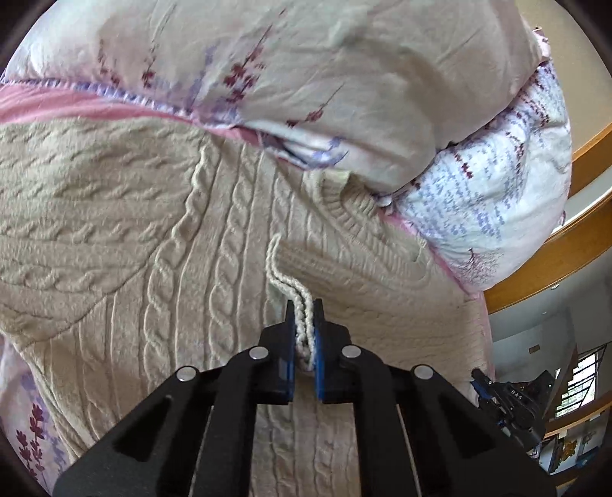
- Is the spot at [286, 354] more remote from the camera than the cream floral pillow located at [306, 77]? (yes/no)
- No.
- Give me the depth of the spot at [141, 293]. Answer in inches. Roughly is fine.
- 3 in.
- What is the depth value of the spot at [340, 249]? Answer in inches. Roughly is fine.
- 7 in.
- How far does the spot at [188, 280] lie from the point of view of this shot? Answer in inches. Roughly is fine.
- 4 in.
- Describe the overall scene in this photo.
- A beige cable-knit sweater lies spread out on a bed, with pale floral-patterned pillows behind it. A black gripper reaches in from the bottom and holds a raised fold of the knit between its fingers. At the right edge, part of a room is visible at a tilt, with another dark mechanical device and a bright window.
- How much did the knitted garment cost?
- The photo doesn't show its price, so I can't tell.
